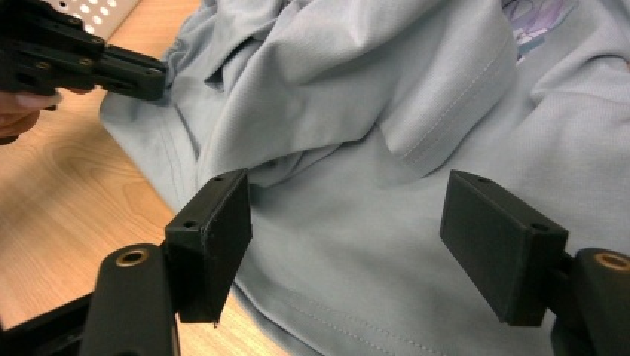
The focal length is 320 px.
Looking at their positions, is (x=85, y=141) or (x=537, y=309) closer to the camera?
(x=537, y=309)

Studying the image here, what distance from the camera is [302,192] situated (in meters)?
0.168

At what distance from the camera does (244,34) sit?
0.203m

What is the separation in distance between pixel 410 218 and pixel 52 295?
236 millimetres

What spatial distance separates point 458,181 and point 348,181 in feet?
0.235

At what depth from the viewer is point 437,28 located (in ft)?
0.410

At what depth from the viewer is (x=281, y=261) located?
0.150 metres

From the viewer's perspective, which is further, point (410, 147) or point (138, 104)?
point (138, 104)

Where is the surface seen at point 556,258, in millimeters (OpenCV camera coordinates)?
(51, 17, 68)

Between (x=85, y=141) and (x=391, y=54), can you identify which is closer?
(x=391, y=54)

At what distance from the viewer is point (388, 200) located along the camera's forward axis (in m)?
0.141

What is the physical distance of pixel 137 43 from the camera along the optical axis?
1.174 feet

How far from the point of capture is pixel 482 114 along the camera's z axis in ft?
0.435

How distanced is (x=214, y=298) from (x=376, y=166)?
0.103 meters

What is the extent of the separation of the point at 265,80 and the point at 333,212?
6.7 centimetres

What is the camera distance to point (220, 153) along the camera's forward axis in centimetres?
13.9

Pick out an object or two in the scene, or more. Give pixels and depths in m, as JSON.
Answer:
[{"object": "shirt", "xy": [357, 149], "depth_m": 0.165}]

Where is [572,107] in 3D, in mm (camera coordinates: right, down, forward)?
(90, -25, 111)
